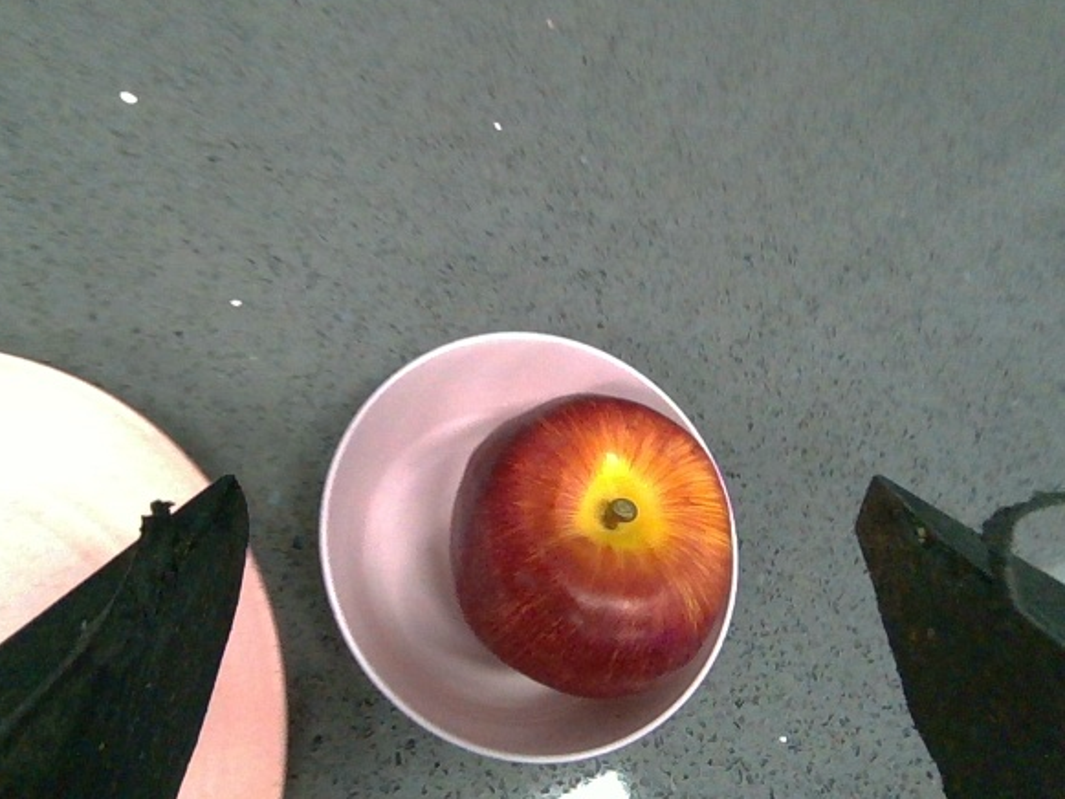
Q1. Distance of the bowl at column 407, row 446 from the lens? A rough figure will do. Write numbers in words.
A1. ten inches

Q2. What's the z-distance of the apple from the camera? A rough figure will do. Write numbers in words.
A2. seven inches

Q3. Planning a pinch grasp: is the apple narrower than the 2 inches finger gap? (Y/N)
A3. N

